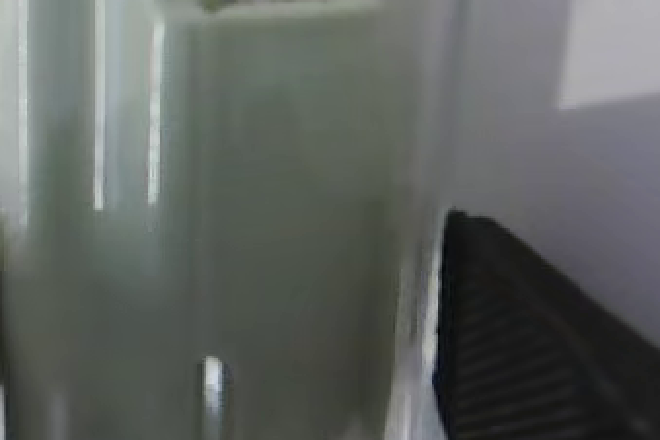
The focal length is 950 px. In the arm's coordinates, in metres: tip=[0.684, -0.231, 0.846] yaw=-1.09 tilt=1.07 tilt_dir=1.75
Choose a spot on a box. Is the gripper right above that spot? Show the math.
Box: at (166, 135)
Where the gripper would land: (201, 279)
Offset right in the picture ≈ 0.028 m, after correcting for the viewing angle (in raw pixels, the point is left of the landing spot)
Offset up in the picture ≈ 0.026 m
Picture right, in the arm's axes = (cos(yaw), sin(yaw)) = (cos(-1.09), sin(-1.09)) = (0.462, -0.887)
Picture up, in the arm's axes = (-sin(yaw), cos(yaw)) = (0.887, 0.462)
Move = offset right * picture right + offset up * picture up = 0.028 * (0.462, -0.887) + 0.026 * (0.887, 0.462) = (0.036, -0.013) m
Goal = tip + move = (0.684, -0.231) + (0.036, -0.013) = (0.720, -0.244) m
Length of the move = sqrt(0.036^2 + (-0.013)^2) = 0.038 m
Lined up (within 0.02 m)? 0.038 >= 0.02, so no
